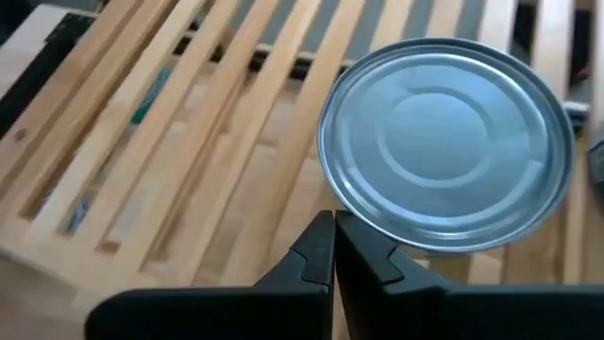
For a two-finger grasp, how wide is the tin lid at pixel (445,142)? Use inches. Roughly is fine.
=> 3 in
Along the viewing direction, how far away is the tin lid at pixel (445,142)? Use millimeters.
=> 107 mm
